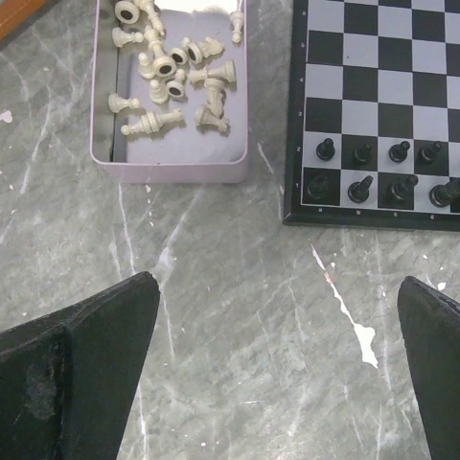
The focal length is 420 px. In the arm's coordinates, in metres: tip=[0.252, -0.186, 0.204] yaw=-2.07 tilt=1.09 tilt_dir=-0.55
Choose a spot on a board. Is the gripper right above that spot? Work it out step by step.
Board: at (453, 72)
Where the gripper would land: (262, 300)
Error right in the picture: about 0.167 m
Error up in the picture: about 0.204 m
Picture right, in the arm's axes = (cos(yaw), sin(yaw)) = (cos(-2.07), sin(-2.07)) = (-0.479, -0.878)
Picture up, in the arm's axes = (-sin(yaw), cos(yaw)) = (0.878, -0.479)
Move = error right * picture right + error up * picture up = 0.167 * (-0.479, -0.878) + 0.204 * (0.878, -0.479) = (0.099, -0.244) m
New position = tip + move = (0.252, -0.186) + (0.099, -0.244) = (0.351, -0.430) m
Length of the move = sqrt(0.099^2 + (-0.244)^2) = 0.263 m
Lined up (within 0.02 m)? 0.263 >= 0.02, so no
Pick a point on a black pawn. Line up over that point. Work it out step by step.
Black pawn: at (360, 187)
Where the gripper would land: (262, 300)
Error right in the picture: about 0.076 m
Error up in the picture: about 0.090 m
Picture right, in the arm's axes = (cos(yaw), sin(yaw)) = (cos(-2.07), sin(-2.07)) = (-0.479, -0.878)
Picture up, in the arm's axes = (-sin(yaw), cos(yaw)) = (0.878, -0.479)
Move = error right * picture right + error up * picture up = 0.076 * (-0.479, -0.878) + 0.090 * (0.878, -0.479) = (0.043, -0.110) m
New position = tip + move = (0.252, -0.186) + (0.043, -0.110) = (0.295, -0.296) m
Length of the move = sqrt(0.043^2 + (-0.110)^2) = 0.118 m
Lined up before the move (within 0.02 m)? 0.118 >= 0.02, so no
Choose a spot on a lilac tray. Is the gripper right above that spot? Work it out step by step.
Lilac tray: at (179, 149)
Where the gripper would land: (262, 300)
Error right in the picture: about -0.075 m
Error up in the picture: about 0.128 m
Picture right, in the arm's axes = (cos(yaw), sin(yaw)) = (cos(-2.07), sin(-2.07)) = (-0.479, -0.878)
Picture up, in the arm's axes = (-sin(yaw), cos(yaw)) = (0.878, -0.479)
Move = error right * picture right + error up * picture up = -0.075 * (-0.479, -0.878) + 0.128 * (0.878, -0.479) = (0.148, 0.005) m
New position = tip + move = (0.252, -0.186) + (0.148, 0.005) = (0.400, -0.181) m
Length of the move = sqrt(0.148^2 + 0.005^2) = 0.148 m
Lined up (within 0.02 m)? 0.148 >= 0.02, so no
